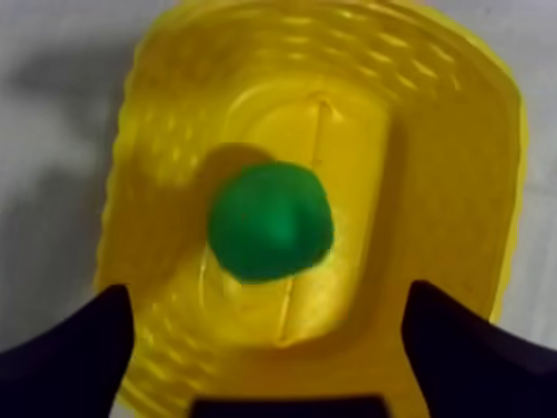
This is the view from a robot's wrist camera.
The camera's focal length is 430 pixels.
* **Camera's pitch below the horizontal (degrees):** 89°
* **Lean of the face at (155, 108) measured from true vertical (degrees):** 7°
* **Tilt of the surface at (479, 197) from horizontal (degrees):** 78°
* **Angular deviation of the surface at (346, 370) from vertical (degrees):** 27°
